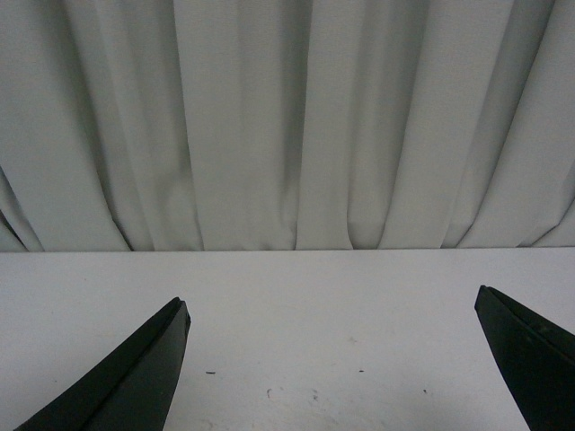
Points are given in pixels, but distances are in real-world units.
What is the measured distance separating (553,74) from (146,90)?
1.522 ft

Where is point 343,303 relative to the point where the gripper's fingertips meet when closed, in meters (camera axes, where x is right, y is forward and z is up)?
(0.066, 0.375, -0.089)

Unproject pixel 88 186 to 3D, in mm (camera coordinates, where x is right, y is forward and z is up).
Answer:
(-277, 494, 47)

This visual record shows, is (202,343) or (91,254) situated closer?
(202,343)

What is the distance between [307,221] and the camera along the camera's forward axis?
0.537m

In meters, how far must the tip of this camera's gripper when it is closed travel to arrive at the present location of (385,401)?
0.311

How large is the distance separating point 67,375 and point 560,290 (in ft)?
2.076

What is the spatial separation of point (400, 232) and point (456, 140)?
0.168 metres

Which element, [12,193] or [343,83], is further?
[12,193]

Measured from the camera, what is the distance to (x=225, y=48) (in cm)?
38.2

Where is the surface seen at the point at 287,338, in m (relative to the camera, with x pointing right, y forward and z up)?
(0.000, 0.424, -0.142)

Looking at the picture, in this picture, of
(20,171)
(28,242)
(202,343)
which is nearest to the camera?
(202,343)

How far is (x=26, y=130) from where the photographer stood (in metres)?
0.442

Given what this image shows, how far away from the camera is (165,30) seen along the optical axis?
0.388 meters

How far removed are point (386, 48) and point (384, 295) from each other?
0.310 meters

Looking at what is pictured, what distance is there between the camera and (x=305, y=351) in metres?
0.408

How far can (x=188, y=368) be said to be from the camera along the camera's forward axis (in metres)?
0.389

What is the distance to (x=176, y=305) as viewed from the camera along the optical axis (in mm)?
93

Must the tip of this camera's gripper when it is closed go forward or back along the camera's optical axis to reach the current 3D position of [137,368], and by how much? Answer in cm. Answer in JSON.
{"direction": "back", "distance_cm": 2.8}

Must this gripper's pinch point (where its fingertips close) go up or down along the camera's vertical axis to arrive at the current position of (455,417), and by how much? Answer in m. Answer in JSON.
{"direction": "down", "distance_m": 0.167}

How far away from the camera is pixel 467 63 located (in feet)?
1.254

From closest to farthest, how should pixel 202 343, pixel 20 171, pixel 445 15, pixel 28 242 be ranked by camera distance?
pixel 445 15 → pixel 202 343 → pixel 20 171 → pixel 28 242

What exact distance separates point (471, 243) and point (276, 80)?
1.323 ft

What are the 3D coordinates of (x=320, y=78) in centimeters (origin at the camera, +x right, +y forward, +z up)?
(3.6, 39.7, 15.7)

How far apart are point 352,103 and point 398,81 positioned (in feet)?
0.196

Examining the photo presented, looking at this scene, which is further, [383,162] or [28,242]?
[28,242]

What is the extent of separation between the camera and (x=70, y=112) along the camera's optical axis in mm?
432
